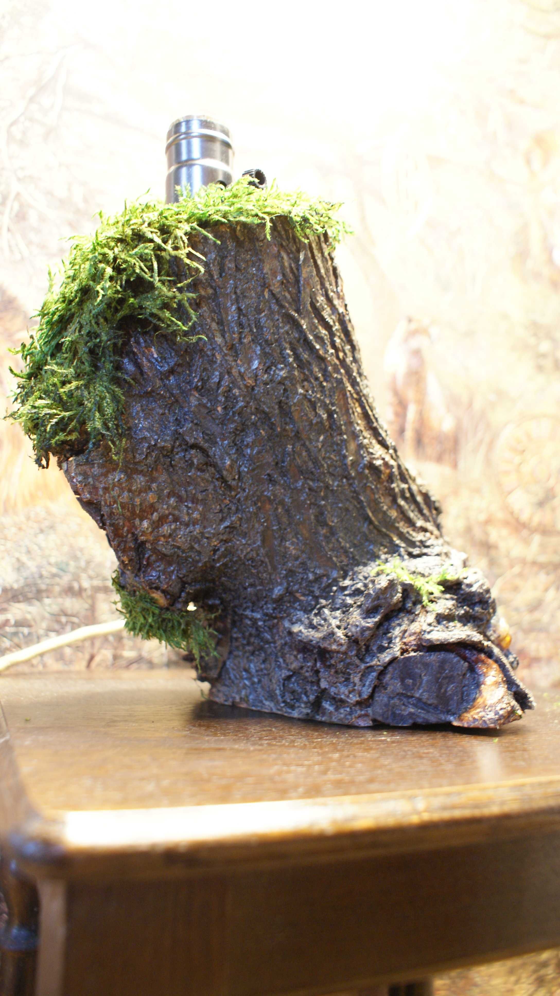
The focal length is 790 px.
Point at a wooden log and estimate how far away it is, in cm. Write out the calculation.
Pixel: (293, 506)
Endpoints: (177, 275), (409, 721)
Span in pixels = sqrt((409 - 177)^2 + (721 - 275)^2) = 503 px
True span ≈ 25.4 cm
Depth = focal length * true span / span in pixels = 790 * 25.4 / 503 = 39.9 cm
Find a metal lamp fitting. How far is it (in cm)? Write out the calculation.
Pixel: (200, 156)
Endpoints: (165, 143), (265, 180)
Span in pixels = sqrt((265 - 165)^2 + (180 - 143)^2) = 107 px
True span ≈ 5.8 cm
Depth = focal length * true span / span in pixels = 790 * 5.8 / 107 = 42.8 cm
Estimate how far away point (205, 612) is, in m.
0.430
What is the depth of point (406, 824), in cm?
23.2
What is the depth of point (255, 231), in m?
0.394
